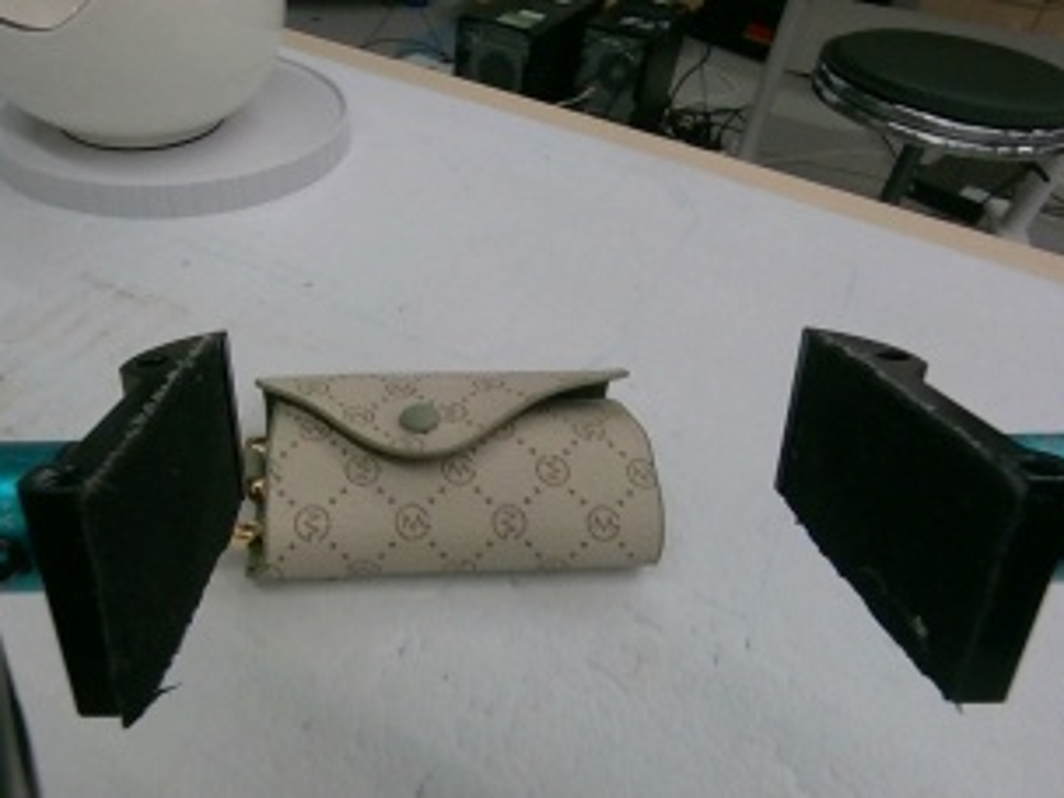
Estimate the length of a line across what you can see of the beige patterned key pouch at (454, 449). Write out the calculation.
True size ≈ 5.3 cm
Opposite edges: (452, 375), (459, 567)
Size in the image = √((459 - 452)² + (567 - 375)²) = 192 px
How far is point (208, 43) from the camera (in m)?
0.294
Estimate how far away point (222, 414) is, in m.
0.109
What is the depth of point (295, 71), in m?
0.409
